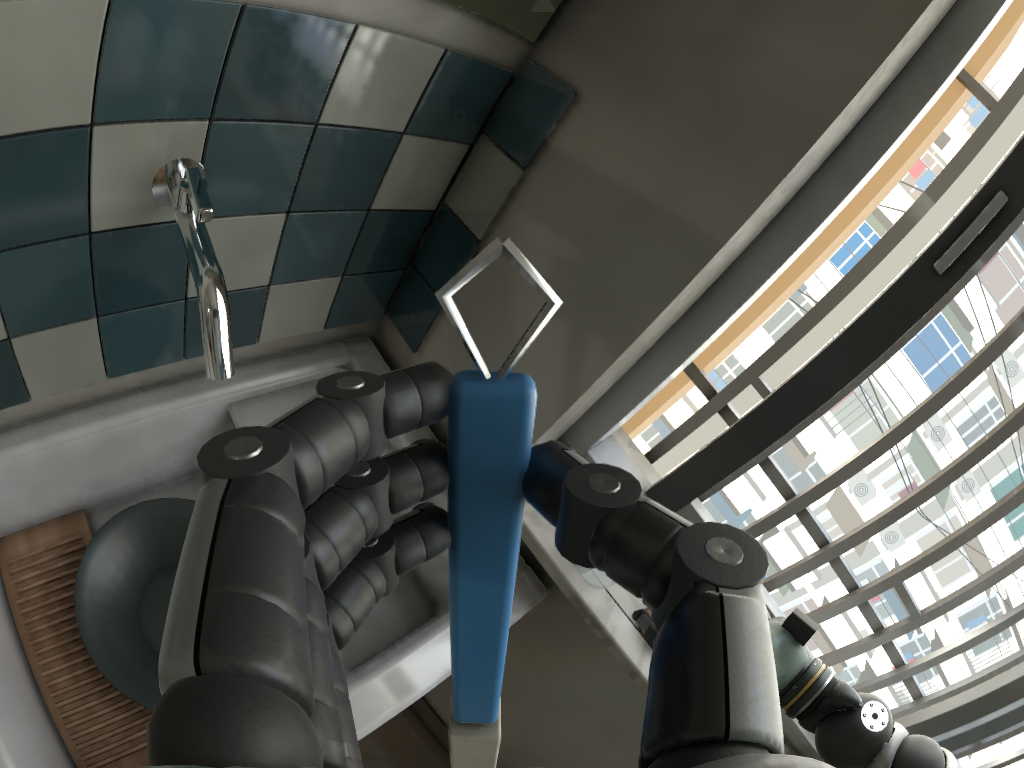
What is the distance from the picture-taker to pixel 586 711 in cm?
62.4

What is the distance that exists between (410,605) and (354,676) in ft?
0.827

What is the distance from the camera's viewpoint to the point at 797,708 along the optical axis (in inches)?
11.67

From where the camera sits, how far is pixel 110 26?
6.44 inches

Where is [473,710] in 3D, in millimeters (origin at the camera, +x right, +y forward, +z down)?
(-18, 185, 153)

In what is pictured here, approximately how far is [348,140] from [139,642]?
632 mm

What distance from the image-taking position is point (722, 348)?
68.5cm

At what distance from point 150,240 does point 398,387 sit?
0.389 m

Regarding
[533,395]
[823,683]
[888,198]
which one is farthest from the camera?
[888,198]

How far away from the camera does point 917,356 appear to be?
328.61 inches

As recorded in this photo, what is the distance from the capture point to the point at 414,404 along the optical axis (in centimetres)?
10.9

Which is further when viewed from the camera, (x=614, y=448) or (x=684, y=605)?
(x=614, y=448)

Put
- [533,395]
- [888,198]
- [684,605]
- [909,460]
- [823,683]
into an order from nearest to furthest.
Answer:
[684,605]
[533,395]
[823,683]
[888,198]
[909,460]

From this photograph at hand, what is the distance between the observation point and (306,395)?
0.606 meters

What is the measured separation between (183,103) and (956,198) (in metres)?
6.464

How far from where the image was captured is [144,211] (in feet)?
0.978

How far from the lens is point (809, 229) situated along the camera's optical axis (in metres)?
0.385

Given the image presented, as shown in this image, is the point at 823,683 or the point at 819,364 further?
the point at 819,364

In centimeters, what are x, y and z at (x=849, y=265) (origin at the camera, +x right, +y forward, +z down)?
(801.9, 904.9, -281.6)

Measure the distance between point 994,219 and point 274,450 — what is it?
58.4cm

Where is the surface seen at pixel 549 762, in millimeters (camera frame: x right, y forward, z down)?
(75, 736, 757)

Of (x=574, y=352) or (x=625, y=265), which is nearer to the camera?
(x=625, y=265)

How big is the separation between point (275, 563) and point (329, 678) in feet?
0.088
